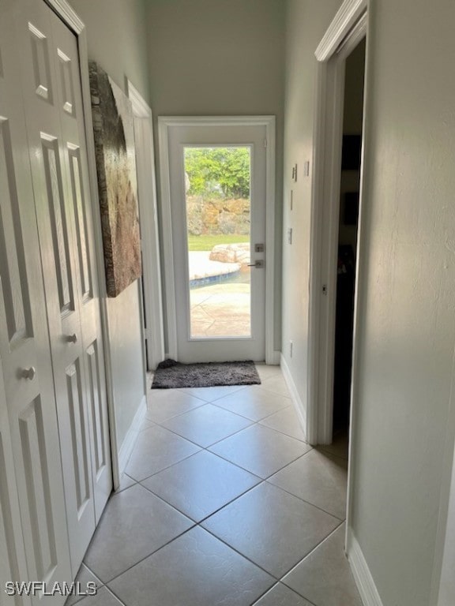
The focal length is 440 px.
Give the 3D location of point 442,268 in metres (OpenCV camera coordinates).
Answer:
(0.50, -0.08, 1.03)

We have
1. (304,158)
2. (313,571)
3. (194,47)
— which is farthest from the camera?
(194,47)

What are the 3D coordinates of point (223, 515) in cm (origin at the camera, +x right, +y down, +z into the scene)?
(-2, 100, 205)

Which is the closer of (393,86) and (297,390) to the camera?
(393,86)

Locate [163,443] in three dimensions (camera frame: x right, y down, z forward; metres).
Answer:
(-0.39, 0.86, 2.69)

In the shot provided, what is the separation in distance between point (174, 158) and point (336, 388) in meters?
2.24

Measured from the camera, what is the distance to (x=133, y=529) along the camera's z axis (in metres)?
1.97

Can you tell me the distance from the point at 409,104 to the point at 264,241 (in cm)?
257

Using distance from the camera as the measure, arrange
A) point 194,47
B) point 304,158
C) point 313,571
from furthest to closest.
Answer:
point 194,47
point 304,158
point 313,571

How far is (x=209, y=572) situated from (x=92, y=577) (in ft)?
1.51

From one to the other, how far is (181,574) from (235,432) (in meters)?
1.11

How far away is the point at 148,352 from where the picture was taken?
386 cm

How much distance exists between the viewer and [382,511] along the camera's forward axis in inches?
57.1

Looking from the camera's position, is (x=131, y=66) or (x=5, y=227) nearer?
(x=5, y=227)

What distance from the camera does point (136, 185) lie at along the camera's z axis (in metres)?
2.74

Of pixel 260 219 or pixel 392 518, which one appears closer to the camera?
pixel 392 518

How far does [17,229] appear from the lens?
124 cm

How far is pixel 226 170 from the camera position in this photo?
3.65m

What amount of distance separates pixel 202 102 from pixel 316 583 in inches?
128

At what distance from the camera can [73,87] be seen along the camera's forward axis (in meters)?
1.75

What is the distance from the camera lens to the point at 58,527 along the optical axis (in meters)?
1.52

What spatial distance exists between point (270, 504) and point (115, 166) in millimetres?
1833

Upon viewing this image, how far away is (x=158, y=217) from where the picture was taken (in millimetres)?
3691
